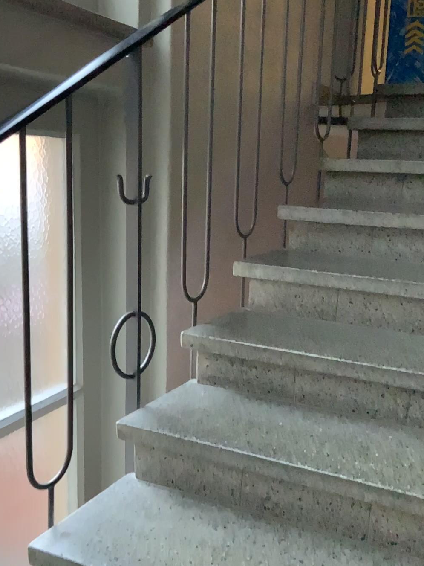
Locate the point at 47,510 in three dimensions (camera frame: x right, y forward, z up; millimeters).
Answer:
(-401, 1661, -554)

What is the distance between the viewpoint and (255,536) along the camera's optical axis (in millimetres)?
1489

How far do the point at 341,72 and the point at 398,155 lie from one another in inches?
22.2

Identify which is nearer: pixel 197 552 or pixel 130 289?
pixel 197 552

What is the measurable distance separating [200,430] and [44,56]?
3.39ft

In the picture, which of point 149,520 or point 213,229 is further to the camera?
point 213,229

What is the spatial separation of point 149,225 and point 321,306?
2.23 ft

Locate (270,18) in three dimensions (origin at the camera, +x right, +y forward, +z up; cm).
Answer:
(19, 226, 87)

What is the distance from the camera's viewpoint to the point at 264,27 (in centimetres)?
225

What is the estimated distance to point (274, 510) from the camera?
5.04 ft

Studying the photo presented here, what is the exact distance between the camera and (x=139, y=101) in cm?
229

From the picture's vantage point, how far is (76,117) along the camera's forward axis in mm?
2278

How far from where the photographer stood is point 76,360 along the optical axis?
1655 millimetres

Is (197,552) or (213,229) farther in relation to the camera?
(213,229)

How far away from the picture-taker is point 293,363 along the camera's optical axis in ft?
5.88

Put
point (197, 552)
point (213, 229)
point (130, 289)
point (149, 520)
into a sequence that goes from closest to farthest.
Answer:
1. point (197, 552)
2. point (149, 520)
3. point (130, 289)
4. point (213, 229)

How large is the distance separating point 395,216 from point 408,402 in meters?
0.77

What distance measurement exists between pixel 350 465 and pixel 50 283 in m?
0.77

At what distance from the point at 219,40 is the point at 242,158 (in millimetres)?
377

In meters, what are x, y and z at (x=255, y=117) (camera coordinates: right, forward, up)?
(0.14, 2.27, 0.55)

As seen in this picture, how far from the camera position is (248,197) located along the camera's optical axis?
92.1 inches

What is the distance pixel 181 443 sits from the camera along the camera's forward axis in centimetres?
165

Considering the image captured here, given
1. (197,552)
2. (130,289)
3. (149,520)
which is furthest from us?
(130,289)
